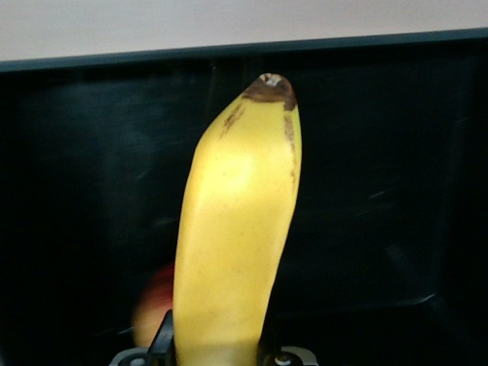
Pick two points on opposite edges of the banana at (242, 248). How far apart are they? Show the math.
True size ~ 3.4 cm
Edges: (178, 235), (281, 256)
Apparent size = sqrt((281 - 178)**2 + (256 - 235)**2) = 105 px
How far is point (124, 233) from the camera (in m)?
0.29
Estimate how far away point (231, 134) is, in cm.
11.0
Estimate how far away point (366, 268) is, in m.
0.32
